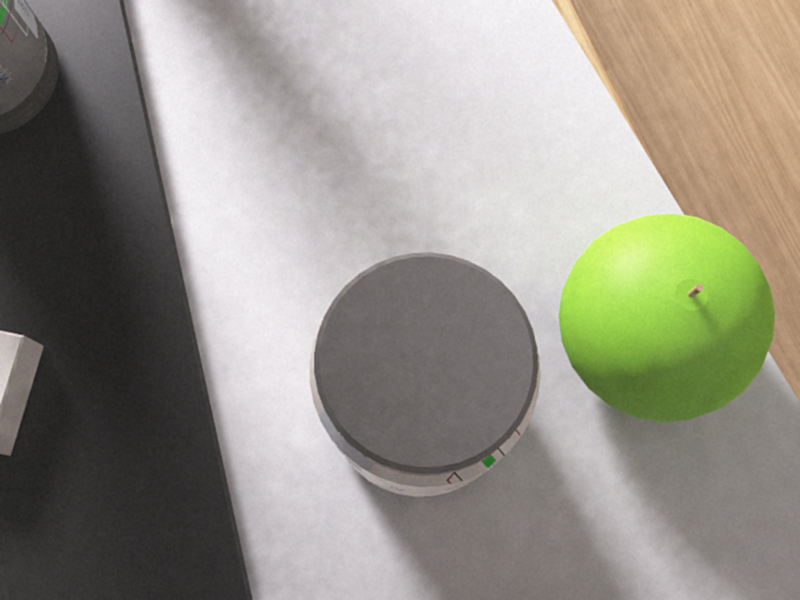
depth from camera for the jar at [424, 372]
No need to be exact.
That's 31 cm.
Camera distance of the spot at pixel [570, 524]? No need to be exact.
Close to 40 cm.
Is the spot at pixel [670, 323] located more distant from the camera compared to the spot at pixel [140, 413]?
no
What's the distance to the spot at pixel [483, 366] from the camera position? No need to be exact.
It's roughly 31 cm from the lens.
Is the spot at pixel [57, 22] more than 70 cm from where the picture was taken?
no
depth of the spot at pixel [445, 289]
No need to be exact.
That's 32 cm.
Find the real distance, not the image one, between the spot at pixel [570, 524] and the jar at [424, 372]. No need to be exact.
13 cm or so.
